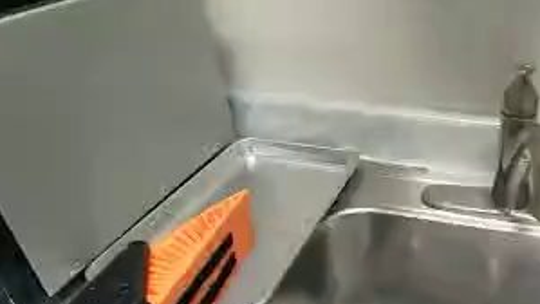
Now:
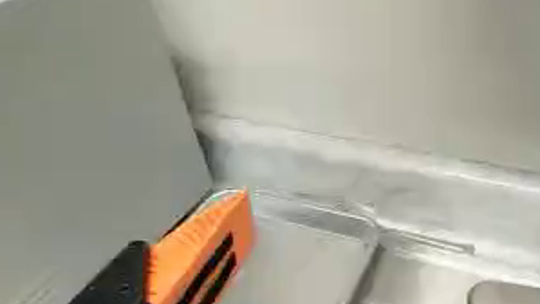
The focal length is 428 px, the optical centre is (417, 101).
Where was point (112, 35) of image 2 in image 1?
[180, 16]
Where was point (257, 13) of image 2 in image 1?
[271, 6]
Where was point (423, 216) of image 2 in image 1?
[391, 149]
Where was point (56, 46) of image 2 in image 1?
[151, 18]
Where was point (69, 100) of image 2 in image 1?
[155, 55]
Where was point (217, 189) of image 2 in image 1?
[237, 141]
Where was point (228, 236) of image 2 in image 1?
on the gripper
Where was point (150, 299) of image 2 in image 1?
on the gripper
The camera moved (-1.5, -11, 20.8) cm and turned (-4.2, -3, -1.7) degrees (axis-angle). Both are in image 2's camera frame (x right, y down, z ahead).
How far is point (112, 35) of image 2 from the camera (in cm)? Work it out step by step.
Same point in image 1: (180, 16)
Lens distortion: small
With the camera's turn undone = (180, 16) rotated by (4.2, 3, 1.7) degrees = (208, -21)
Parallax in x = 208 − 112 = 96 px
Pixels from centre = 208 − 417 = -209 px
Depth = (focal length × move right − pixels from centre × move ahead) ÷ parallax = (428 × (-1.5) − (-209) × 20.8) ÷ 96 = (-642 − (-4347.2)) ÷ 96 = 3705.2 ÷ 96 = 38.6 cm
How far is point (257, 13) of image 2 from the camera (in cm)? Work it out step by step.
Same point in image 1: (271, 6)
Lens distortion: small
With the camera's turn undone = (271, 6) rotated by (4.2, 3, 1.7) degrees = (296, -30)
Parallax in y = -30 − 13 = -43 px
Pixels from centre = -30 − 101 = -131 px
Depth = (focal length × move down − pixels from centre × move ahead) ÷ parallax = (428 × (-11) − (-131) × 20.8) ÷ (-43) = (-4708 − (-2724.8)) ÷ (-43) = -1983.2 ÷ (-43) = 46.1 cm
